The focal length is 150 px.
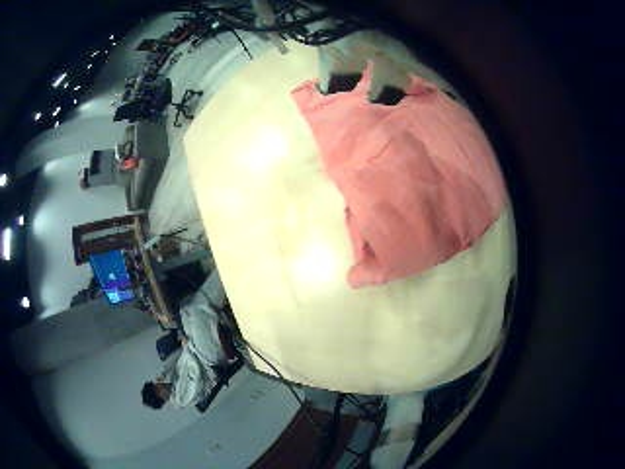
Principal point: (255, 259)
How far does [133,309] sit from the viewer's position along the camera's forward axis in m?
1.646

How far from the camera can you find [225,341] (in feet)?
3.564

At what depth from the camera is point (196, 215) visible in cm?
179.4

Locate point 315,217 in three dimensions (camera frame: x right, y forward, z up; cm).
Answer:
(8.4, 19.1, 5.9)

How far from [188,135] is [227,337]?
4.297 ft

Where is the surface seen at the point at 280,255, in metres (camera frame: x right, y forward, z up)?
(0.042, 0.243, 0.008)

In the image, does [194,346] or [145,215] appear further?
[145,215]

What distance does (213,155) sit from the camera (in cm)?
28.1

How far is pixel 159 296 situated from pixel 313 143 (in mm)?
1033

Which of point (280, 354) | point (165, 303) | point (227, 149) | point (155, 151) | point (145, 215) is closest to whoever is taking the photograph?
point (227, 149)

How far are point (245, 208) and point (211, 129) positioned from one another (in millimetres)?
228

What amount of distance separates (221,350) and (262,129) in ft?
4.060

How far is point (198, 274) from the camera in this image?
192.4 centimetres

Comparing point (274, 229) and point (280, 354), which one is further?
point (280, 354)

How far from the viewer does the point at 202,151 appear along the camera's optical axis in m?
0.303

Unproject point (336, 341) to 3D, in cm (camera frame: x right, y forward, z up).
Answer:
(14.0, 21.1, -14.0)

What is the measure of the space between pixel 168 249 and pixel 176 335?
1.431m

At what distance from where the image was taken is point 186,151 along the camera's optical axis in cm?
34.8

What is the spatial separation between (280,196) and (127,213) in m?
4.588

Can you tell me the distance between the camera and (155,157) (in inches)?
69.34

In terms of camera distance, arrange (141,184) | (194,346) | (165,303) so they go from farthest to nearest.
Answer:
(141,184)
(194,346)
(165,303)

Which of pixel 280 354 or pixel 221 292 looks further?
pixel 221 292

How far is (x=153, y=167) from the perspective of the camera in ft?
6.657
